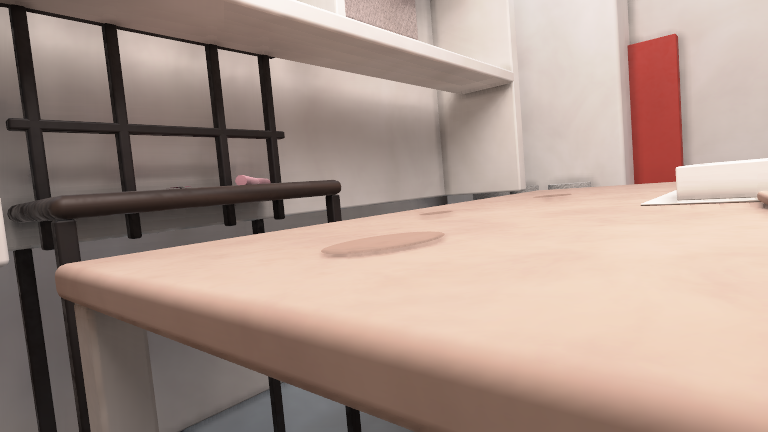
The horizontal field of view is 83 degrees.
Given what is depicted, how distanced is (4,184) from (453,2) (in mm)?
1868

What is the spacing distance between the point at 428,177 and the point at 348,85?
622 mm

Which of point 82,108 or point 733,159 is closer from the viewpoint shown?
point 82,108

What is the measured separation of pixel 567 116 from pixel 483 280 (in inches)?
84.82

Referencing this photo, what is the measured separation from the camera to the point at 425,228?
66.0 centimetres

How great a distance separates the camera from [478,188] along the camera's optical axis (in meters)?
2.088

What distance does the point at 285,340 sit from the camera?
0.251 m

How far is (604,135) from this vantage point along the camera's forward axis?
2.088 m

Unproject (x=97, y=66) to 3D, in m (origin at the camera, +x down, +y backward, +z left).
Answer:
(-0.367, -1.072, 0.703)

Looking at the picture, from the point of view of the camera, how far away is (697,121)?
2.049 metres

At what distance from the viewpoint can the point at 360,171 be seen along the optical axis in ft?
5.768

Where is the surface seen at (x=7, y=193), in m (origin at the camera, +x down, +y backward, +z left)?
(-0.048, -0.939, 0.809)

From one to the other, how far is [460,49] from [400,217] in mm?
1420

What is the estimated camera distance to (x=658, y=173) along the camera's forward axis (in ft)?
6.934

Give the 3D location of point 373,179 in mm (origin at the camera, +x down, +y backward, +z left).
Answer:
(-152, -1815, 44)

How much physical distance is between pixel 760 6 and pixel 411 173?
1645mm

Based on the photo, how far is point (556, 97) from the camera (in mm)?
2214

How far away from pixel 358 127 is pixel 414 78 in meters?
0.290

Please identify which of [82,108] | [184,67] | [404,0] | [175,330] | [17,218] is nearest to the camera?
[175,330]

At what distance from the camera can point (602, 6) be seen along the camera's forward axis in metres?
2.036

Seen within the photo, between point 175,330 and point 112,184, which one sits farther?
point 112,184

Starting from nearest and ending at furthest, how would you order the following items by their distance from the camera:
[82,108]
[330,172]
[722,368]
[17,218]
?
[722,368]
[17,218]
[82,108]
[330,172]

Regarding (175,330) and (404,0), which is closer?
(175,330)
